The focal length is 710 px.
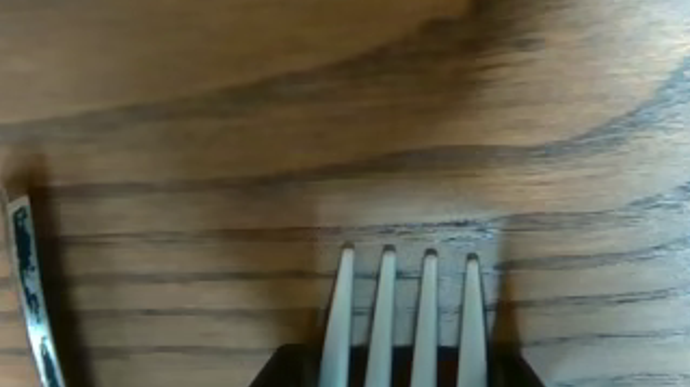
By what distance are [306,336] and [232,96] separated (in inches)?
1.44

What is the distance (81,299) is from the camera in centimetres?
10.4

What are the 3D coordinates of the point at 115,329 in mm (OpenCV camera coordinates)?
(-32, 19, 106)

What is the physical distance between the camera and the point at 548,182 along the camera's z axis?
80mm

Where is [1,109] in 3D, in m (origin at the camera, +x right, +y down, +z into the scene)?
(-0.042, -0.010, 0.089)

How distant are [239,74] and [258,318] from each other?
0.119 feet

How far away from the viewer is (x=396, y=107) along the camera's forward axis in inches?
3.10

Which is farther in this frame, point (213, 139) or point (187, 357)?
point (187, 357)

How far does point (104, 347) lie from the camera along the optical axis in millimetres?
108

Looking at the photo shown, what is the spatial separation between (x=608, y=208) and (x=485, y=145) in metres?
0.016

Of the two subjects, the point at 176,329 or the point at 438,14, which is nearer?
the point at 438,14

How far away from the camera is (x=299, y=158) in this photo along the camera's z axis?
0.278 feet

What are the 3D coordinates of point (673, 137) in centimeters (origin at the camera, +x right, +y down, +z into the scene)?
(3.6, -0.6, 7.4)

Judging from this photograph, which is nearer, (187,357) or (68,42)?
(68,42)

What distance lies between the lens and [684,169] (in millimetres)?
76

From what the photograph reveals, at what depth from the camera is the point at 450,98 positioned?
7.7 cm

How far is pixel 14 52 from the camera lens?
84 mm

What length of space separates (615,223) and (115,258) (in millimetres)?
65

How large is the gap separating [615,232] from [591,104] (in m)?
0.017

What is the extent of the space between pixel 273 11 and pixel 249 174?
0.069 ft

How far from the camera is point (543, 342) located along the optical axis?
9.3 centimetres
